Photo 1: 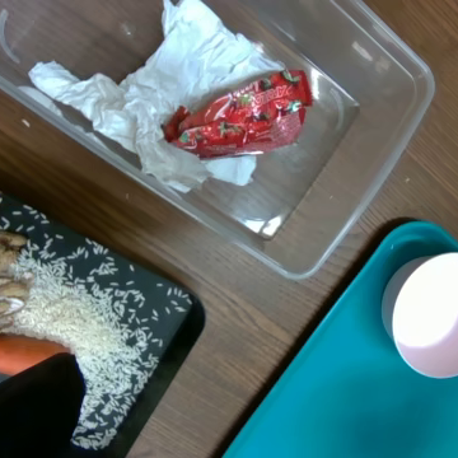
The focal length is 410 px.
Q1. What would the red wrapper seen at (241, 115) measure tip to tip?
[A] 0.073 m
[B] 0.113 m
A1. B

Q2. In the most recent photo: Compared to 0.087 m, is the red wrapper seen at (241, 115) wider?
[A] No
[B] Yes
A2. A

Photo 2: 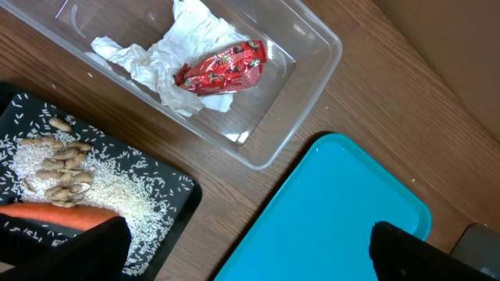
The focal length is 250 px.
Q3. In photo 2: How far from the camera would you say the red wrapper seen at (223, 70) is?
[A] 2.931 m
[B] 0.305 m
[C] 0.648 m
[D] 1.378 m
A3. B

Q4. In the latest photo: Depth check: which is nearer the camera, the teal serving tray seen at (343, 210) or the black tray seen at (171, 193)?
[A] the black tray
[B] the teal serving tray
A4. A

